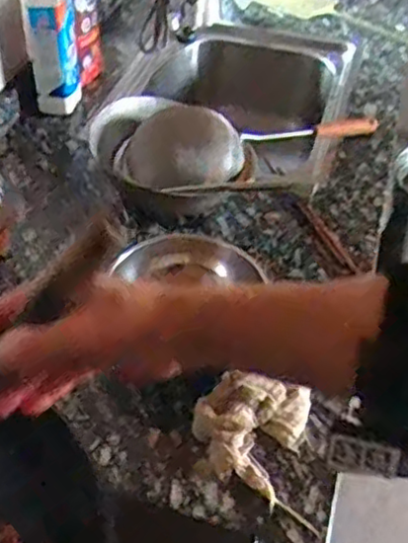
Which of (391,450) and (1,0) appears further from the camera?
(1,0)

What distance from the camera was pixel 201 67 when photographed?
141.6 centimetres

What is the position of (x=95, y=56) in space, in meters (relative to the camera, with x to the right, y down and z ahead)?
(-0.193, -0.376, 1.215)

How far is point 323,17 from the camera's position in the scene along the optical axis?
1523 mm

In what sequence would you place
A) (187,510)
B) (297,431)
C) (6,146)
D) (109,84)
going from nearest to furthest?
(187,510) < (297,431) < (6,146) < (109,84)

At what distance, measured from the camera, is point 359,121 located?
115.9cm

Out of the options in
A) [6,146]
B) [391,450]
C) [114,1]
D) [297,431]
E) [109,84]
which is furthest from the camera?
[114,1]

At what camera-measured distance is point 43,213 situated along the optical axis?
93.7 cm

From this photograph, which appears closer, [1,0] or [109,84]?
[1,0]

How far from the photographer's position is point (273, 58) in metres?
1.45

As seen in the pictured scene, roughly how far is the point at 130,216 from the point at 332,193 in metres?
0.31

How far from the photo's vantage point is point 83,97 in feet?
3.90

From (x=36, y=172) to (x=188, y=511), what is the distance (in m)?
0.59

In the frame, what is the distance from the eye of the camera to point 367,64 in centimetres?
138.2

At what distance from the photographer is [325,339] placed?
1.209ft

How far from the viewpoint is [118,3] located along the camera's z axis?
1.50m

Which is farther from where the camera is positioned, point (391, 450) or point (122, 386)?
point (122, 386)

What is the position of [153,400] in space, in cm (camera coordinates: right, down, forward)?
(-5.3, 13.7, 70.0)

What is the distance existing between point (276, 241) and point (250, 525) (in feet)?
1.39

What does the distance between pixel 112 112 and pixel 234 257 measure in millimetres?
332

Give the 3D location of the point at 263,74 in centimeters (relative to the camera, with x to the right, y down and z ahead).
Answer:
(12.2, -41.2, 147.7)

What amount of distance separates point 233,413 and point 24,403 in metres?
0.31

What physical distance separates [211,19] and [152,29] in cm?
11.4
